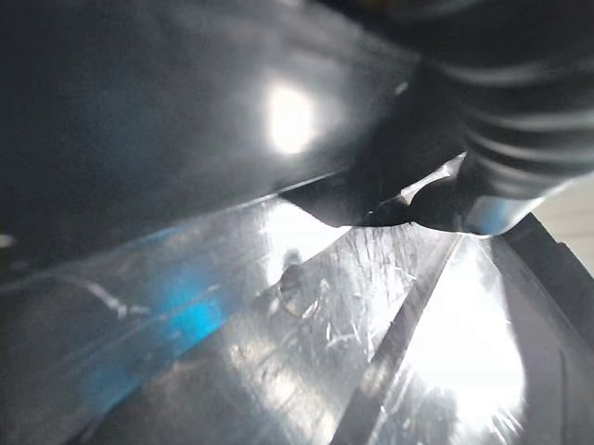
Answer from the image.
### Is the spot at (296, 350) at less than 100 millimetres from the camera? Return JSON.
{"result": true}

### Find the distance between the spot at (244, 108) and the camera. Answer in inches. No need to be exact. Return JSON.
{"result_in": 2}

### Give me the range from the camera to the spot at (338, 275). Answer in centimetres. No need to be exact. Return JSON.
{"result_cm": 8}

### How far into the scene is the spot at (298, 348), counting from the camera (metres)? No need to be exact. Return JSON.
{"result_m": 0.07}

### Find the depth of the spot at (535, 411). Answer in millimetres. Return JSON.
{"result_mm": 123}

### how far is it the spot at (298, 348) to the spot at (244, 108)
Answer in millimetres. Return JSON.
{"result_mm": 58}

